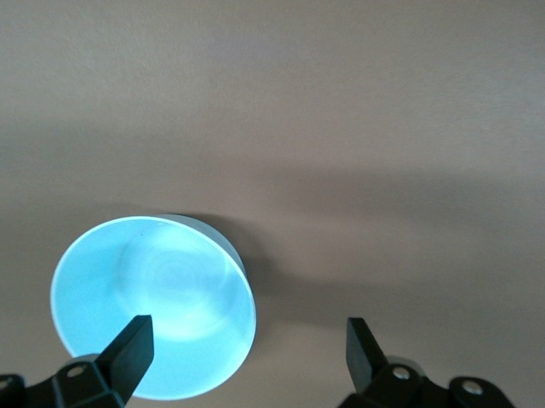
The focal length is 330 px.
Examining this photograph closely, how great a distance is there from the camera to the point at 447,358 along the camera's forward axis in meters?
0.238

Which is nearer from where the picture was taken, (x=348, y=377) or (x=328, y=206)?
(x=328, y=206)

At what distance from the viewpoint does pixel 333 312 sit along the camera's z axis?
233 mm

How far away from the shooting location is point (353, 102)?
7.88 inches

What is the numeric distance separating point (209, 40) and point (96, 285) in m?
0.171

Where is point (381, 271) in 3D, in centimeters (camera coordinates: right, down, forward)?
(7.3, 4.5, 22.5)

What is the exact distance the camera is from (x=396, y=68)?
19.5 cm

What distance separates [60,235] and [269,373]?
183 millimetres

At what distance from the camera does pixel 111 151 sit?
8.43 inches

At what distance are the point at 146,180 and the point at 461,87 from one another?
205mm

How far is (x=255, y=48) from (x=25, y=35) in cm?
14.1

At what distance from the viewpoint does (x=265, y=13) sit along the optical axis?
0.191 meters

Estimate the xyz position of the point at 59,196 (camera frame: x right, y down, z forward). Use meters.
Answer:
(-0.147, -0.006, 0.223)

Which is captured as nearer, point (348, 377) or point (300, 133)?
point (300, 133)

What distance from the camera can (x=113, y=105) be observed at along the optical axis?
207 millimetres

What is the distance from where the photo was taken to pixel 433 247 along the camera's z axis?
21.9cm

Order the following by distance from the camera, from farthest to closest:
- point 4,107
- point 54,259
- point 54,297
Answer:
point 54,259 → point 4,107 → point 54,297
